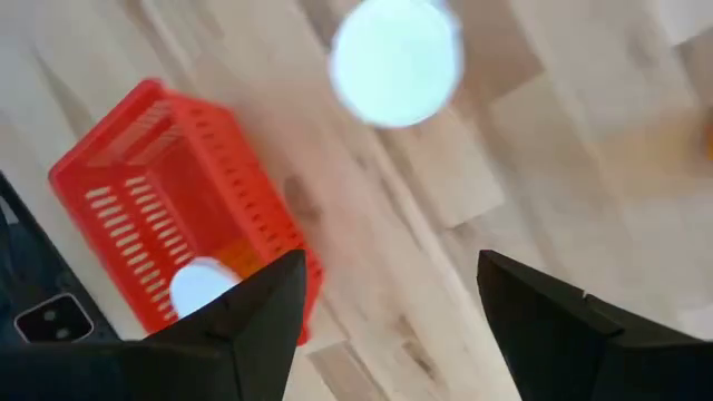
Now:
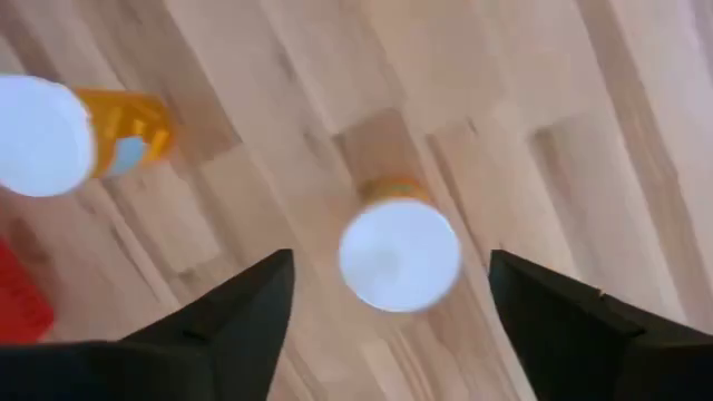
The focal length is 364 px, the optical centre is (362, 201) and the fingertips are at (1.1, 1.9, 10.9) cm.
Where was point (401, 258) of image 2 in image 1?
out of view
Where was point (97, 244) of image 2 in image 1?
[367, 201]
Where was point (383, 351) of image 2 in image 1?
out of view
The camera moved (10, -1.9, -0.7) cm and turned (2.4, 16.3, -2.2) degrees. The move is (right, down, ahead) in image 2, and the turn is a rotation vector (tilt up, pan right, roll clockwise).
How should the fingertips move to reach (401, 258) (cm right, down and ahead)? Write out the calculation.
Same point in image 1: out of view, so can't triangulate
Estimated depth ≈ 13.5 cm
Right of the camera = (x − centre x) × depth ÷ focal length = (401 − 362) × 13.5 ÷ 364 = 1.4 cm
Down from the camera = (y − centre y) × depth ÷ focal length = (258 − 201) × 13.5 ÷ 364 = 2.1 cm
From the fingertips = (right, down, depth) − fingertips = (1.4, 2.1, 13.5) − (1.1, 1.9, 10.9) = (0.3, 0.2, 2.6) cm
Between the fingers? no
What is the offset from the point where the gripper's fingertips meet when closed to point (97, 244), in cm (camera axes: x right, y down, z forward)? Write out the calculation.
Same point in image 1: (367, 201)
Lens distortion: small
Without the rotation = (367, 201) rotated by (-2.4, -16.3, 2.2) degrees = (261, 215)
Disparity in x = 261 − 97 = 164 px
Pixels from centre = 261 − 362 = -101 px
Depth = (focal length × move right − pixels from centre × move ahead) ÷ disparity = (364 × 10 − (-101) × (-0.7)) ÷ 164 = (3640 − 70.7) ÷ 164 = 3569.3 ÷ 164 = 21.8 cm
Right of the camera ≈ -16.1 cm
Down from the camera ≈ 2.6 cm
From the fingertips = (right, down, depth) − fingertips = (-16.1, 2.6, 21.8) − (1.1, 1.9, 10.9) = (-17.2, 0.7, 10.9) cm
Between the fingers? no
